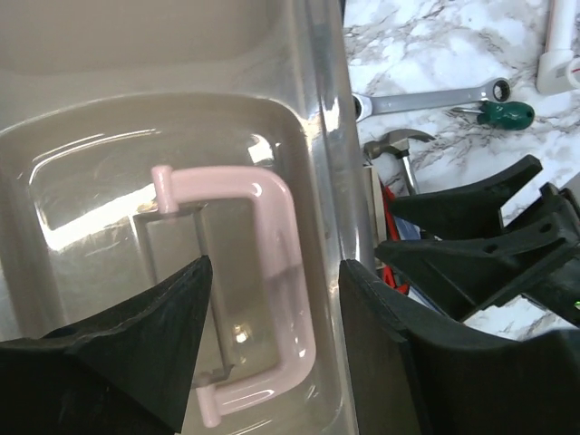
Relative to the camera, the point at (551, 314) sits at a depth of 491 mm.
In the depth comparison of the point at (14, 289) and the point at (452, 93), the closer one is the point at (14, 289).
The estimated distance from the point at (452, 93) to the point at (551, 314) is 338 mm.
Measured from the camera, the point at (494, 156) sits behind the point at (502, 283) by 200 mm.
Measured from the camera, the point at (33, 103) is 136 mm away.
